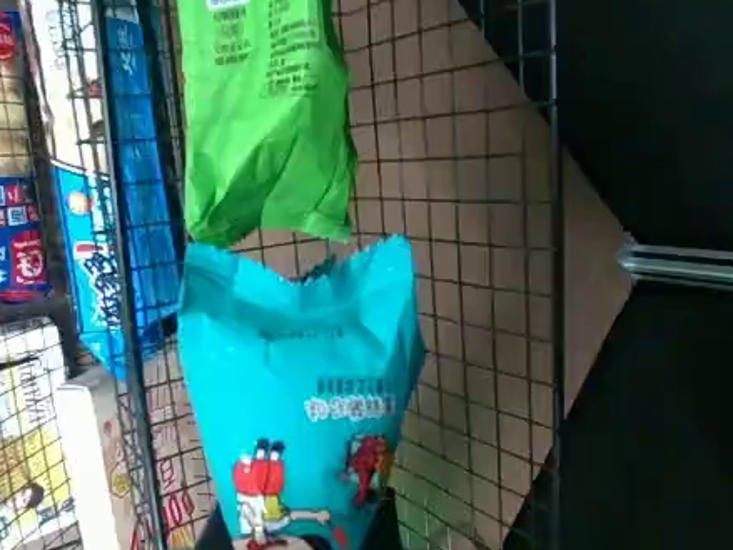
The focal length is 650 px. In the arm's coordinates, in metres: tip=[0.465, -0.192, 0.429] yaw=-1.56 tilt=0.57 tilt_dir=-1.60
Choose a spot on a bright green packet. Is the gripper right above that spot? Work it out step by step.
Bright green packet: pixel (264, 52)
Going straight down, the gripper lands at: (105, 344)
Gap right in the picture ~ 0.009 m
Gap up in the picture ~ 0.116 m
Picture right, in the arm's axes = (cos(yaw), sin(yaw)) = (cos(-1.56), sin(-1.56)) = (0.011, -1.000)
Picture up, in the arm's axes = (-sin(yaw), cos(yaw)) = (1.000, 0.011)
Move = gap right * picture right + gap up * picture up = 0.009 * (0.011, -1.000) + 0.116 * (1.000, 0.011) = (0.116, -0.008) m
New position = tip + move = (0.465, -0.192) + (0.116, -0.008) = (0.581, -0.200) m
Distance to move = sqrt(0.116**2 + (-0.008)**2) = 0.116 m
Lined up (within 0.02 m)? 0.116 >= 0.02, so no
